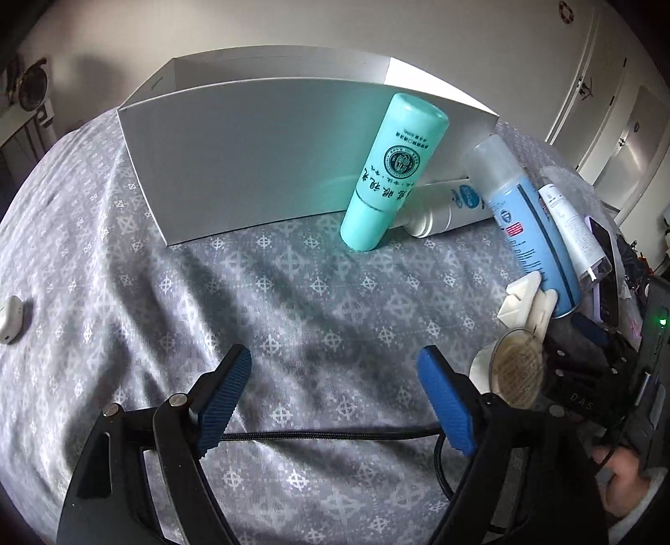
open white cardboard box pixel: (x=251, y=159)
depth at the point at (x=516, y=178) (cm): 15.3
the point at (x=197, y=194) camera distance (cm): 12.9
